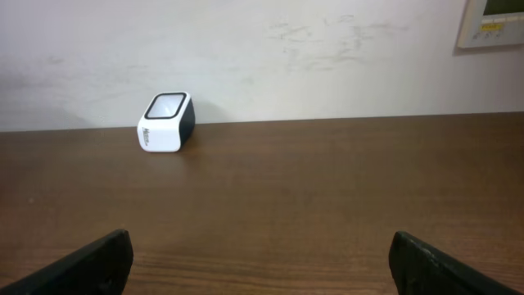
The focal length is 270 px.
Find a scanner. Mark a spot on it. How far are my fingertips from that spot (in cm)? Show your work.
Where the fingertips would meet: at (259, 244), depth ~ 9.5 cm
Scanner: at (166, 123), depth ~ 51.7 cm
Ahead = object depth - fingertip depth = 51.7 - 9.5 = 42.2 cm
Right of the fingertips ~ -18.1 cm
Down from the fingertips ~ -8.0 cm
Straight-line distance = sqrt(ahead**2 + right**2 + down**2) = sqrt(42.2**2 + (-18.1)**2 + (-8.0)**2) = 46.6 cm
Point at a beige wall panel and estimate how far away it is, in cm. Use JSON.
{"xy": [493, 20], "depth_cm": 47.7}
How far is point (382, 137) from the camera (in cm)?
52.1
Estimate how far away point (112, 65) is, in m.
0.61
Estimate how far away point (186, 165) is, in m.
0.49
